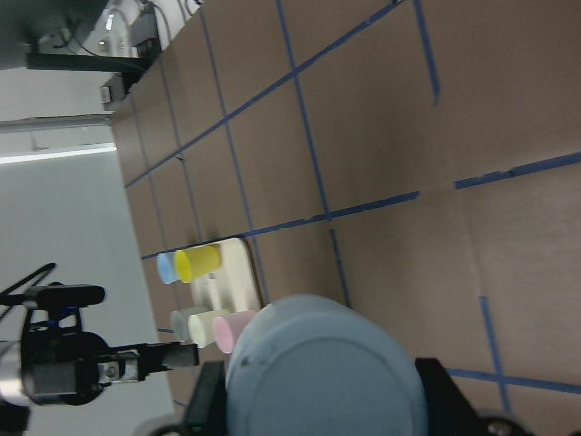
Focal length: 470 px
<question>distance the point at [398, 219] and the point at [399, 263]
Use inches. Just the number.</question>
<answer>2.5</answer>
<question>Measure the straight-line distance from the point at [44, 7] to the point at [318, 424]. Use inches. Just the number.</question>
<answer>52.0</answer>
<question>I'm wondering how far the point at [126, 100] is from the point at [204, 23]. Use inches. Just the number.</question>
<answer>20.7</answer>
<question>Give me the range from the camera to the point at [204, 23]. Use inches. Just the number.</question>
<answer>36.9</answer>
